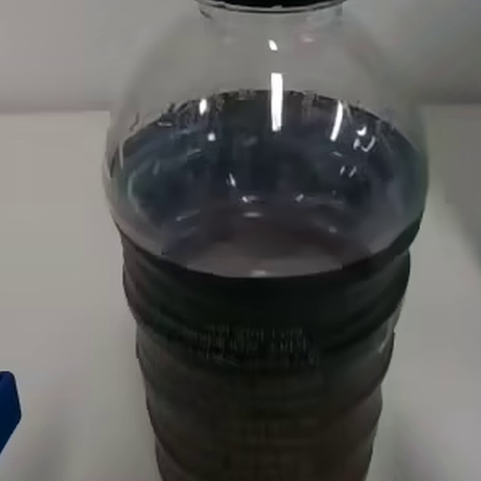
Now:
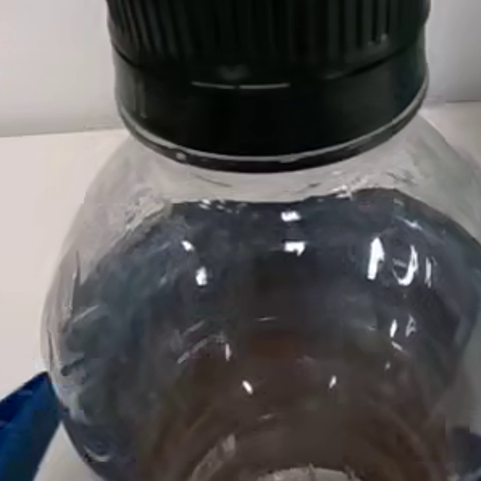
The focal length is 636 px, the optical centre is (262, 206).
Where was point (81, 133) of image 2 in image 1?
[76, 113]
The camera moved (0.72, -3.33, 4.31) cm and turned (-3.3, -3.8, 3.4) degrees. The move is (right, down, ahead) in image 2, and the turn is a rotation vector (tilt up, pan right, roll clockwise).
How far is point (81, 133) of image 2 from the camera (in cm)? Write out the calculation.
In image 1: (76, 113)
Lens distortion: small
Without the rotation = (76, 113) rotated by (3.3, 3.8, -3.4) degrees = (113, 87)
Parallax in y = 87 - 133 = -46 px
Pixels from centre = 87 - 206 = -119 px
Depth = (focal length * move down - pixels from centre * move ahead) / parallax = (636 * (-3.33) - (-119) * 4.31) / (-46) = (-2117.88 - (-512.89)) / (-46) = -1604.99 / (-46) = 34.9 cm
